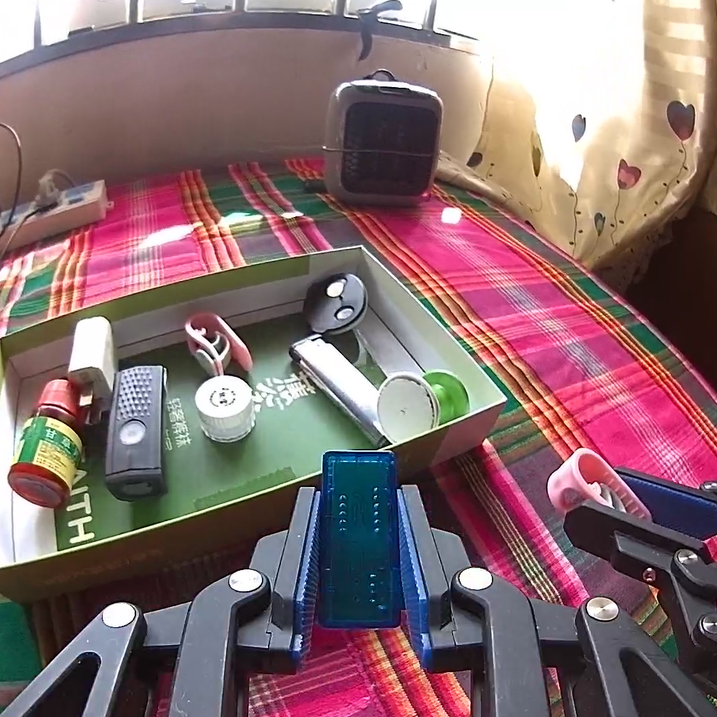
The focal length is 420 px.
Held up as a printed transparency and seen from its printed side, which side of the green spool would the black ribbed remote be on, left or right?
left
Which way should I push the green spool to get it closer to the white charger plug: right or left, from the camera's view?
left
Would a student be correct in claiming the camera is closer to the white charger plug than to the white power strip?
yes
With col = int(2 * x / width), which index would the round white jar get, column 1 or column 0?
column 0
If the image is cropped to the columns between its right edge and the white charger plug's center, is the grey boxy heater's center inside the crop?
yes
Would denying that the grey boxy heater is to the left of the white power strip be a mistake?
no
